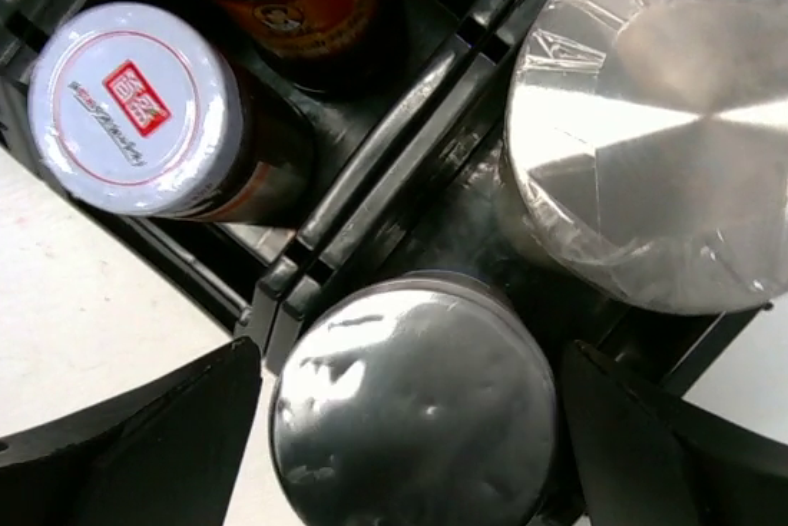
When you look at this picture and think about how far things are from the camera, which would you say is nearer, the pale-capped jar seen at (x=126, y=108) or the thing seen at (x=692, y=125)?
thing seen at (x=692, y=125)
In this image, is the pale-capped jar seen at (x=126, y=108) narrower than 10 centimeters? Return a boolean.
true
real length of the pale-capped jar seen at (x=126, y=108), in cm? No need to be exact. Digits only.
10
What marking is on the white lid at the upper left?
A red rectangular logo with white characters
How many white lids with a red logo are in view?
There is one white lid with a red logo.
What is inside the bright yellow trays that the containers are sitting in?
The trays are black rather than yellow, and they hold jars and other round containers.
